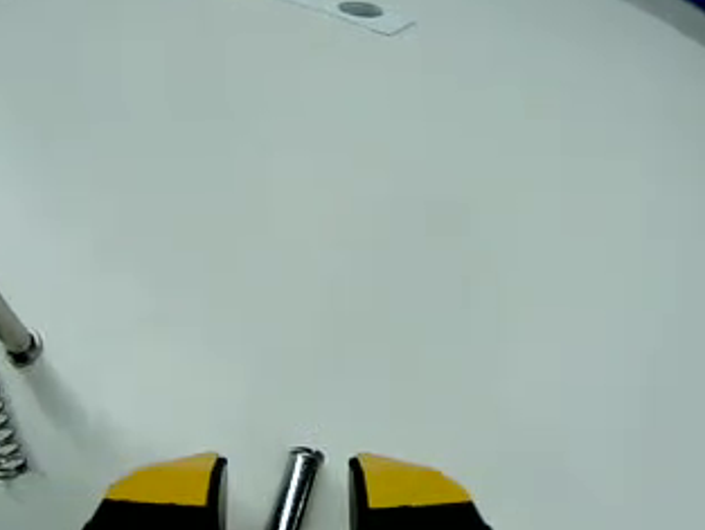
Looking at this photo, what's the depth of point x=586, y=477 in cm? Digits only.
15.9
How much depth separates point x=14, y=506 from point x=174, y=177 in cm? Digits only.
10.6
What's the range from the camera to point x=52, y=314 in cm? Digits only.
16.6
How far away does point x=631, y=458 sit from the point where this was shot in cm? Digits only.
16.5
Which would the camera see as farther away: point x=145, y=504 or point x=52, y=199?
point x=52, y=199
